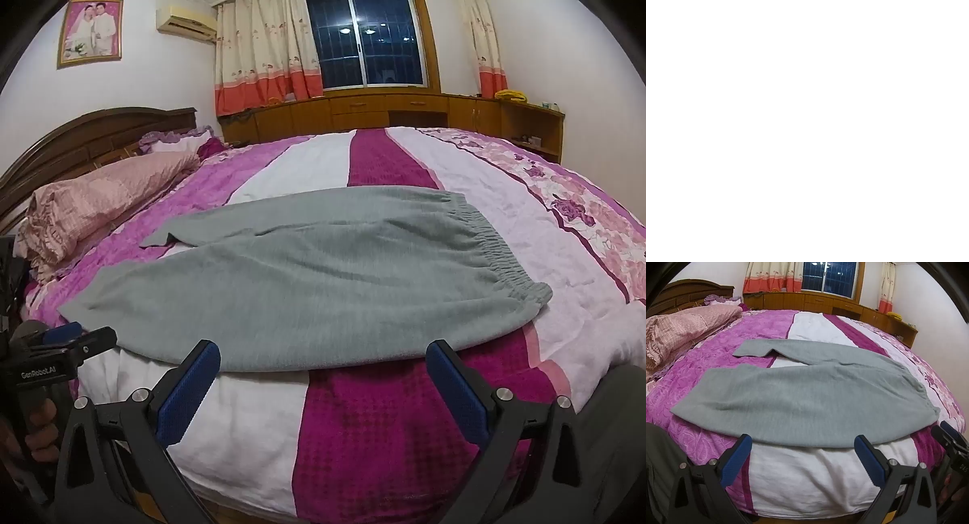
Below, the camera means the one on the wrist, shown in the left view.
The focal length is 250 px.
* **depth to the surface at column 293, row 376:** 167 millimetres.
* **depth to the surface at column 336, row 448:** 121 millimetres.
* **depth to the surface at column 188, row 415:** 70 millimetres.
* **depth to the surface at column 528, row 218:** 274 millimetres.
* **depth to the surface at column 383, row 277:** 225 millimetres.
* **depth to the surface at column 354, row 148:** 813 millimetres.
